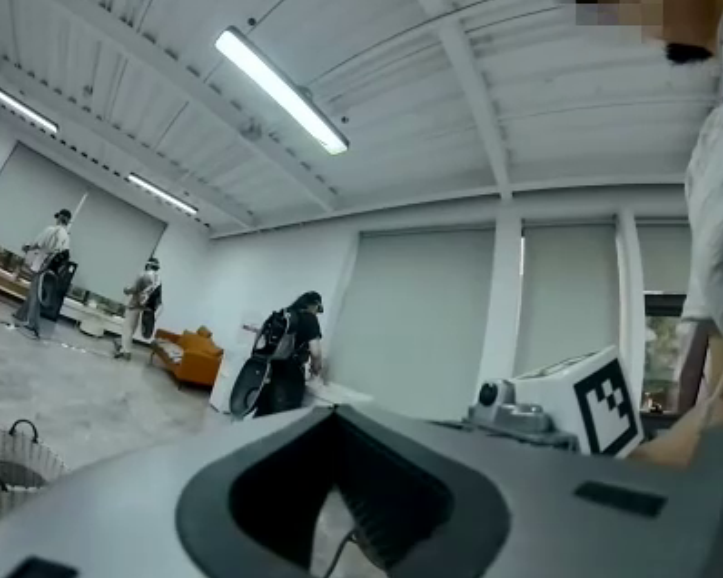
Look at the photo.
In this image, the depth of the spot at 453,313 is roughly 8.1 ft.
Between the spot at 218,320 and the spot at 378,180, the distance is 11.4 ft.
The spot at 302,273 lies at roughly 11.7 ft from the camera.
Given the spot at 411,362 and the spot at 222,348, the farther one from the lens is the spot at 222,348.
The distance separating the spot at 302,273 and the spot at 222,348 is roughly 6.2 ft.
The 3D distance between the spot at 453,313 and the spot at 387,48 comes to 6.9 ft.
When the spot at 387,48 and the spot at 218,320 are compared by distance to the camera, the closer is the spot at 387,48.
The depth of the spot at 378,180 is 9.4 ft.
